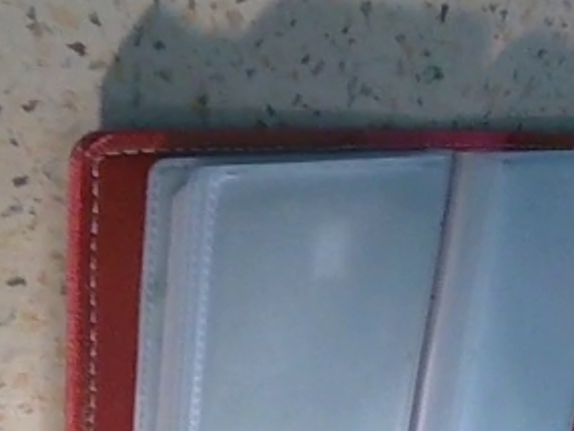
In this image, the depth of the surface at (x=179, y=315) is roughly thirteen centimetres.
In this image, the depth of the holder seen at (x=352, y=379) is roughly sixteen centimetres.
In this image, the depth of the surface at (x=478, y=363) is roughly eighteen centimetres.
In this image, the depth of the surface at (x=540, y=285) is roughly nineteen centimetres.
In this image, the depth of the surface at (x=49, y=355) is roughly thirteen centimetres.
In this image, the depth of the surface at (x=95, y=321) is roughly twelve centimetres.
Between the surface at (x=520, y=391) and the surface at (x=294, y=19), the more distant from the lens is the surface at (x=520, y=391).
